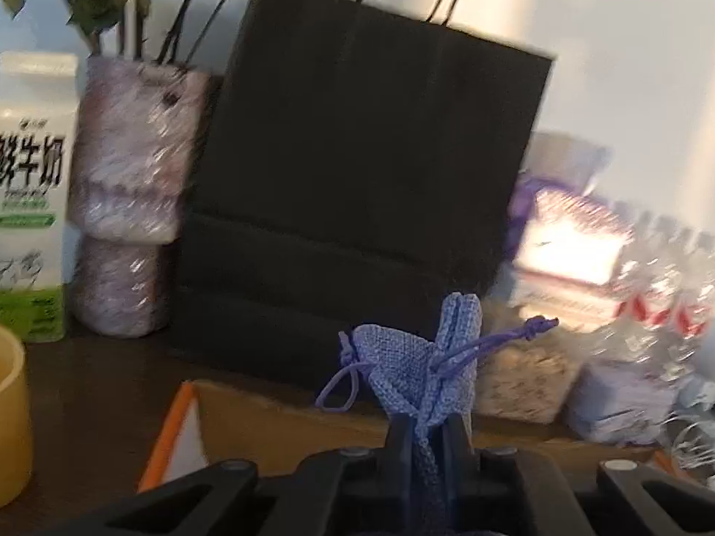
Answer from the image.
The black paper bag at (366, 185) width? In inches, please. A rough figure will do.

About 10in.

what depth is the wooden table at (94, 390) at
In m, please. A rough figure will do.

I'd estimate 0.36m.

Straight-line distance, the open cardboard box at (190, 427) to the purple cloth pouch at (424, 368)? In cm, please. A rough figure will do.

That's roughly 18cm.

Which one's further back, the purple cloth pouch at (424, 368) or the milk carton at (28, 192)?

The milk carton is the more distant one.

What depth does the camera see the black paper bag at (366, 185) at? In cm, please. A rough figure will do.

The black paper bag at (366, 185) sits about 43cm away.

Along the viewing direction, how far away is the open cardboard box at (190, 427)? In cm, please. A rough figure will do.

Looks like 28cm.

